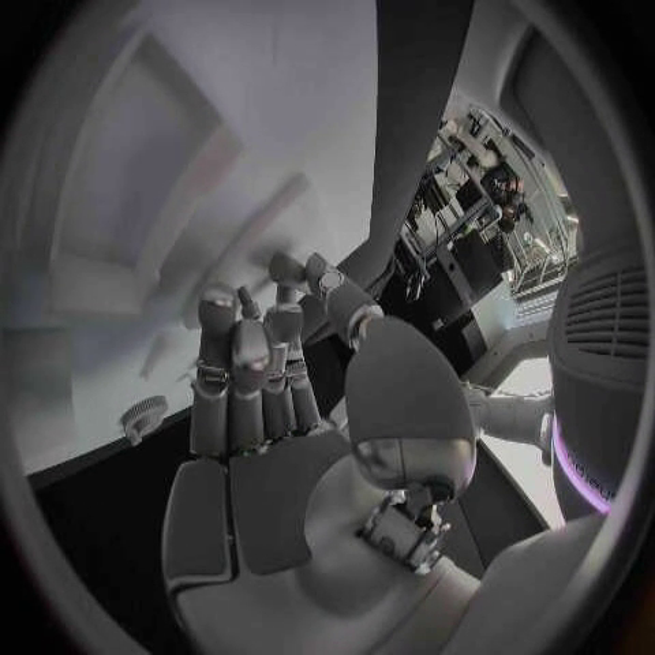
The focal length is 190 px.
nearest pick (the point at (216, 270), the point at (438, 160)):
The point at (216, 270).
the point at (295, 123) distance from viewpoint:
0.059 metres.
camera range to the point at (433, 184):
0.898 metres.
the point at (280, 208) vs the point at (276, 262) nearer camera:
The point at (280, 208).
depth of the point at (435, 296):
1.062 metres.
the point at (438, 160) distance from the point at (216, 270):
1.323 metres.
